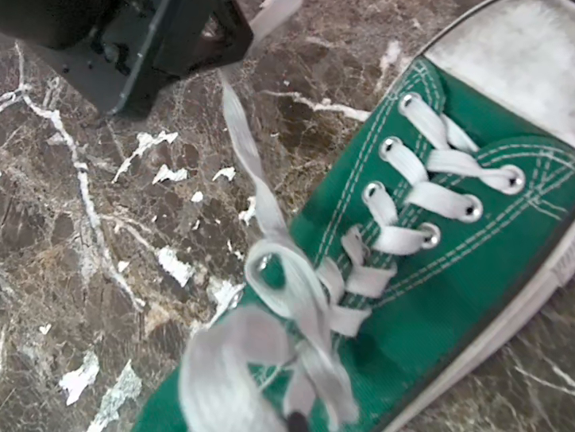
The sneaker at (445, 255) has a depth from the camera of 20 centimeters.
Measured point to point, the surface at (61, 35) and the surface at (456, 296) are 16 centimeters apart.
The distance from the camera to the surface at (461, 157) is 19 centimeters.
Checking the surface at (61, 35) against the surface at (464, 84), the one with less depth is the surface at (61, 35).
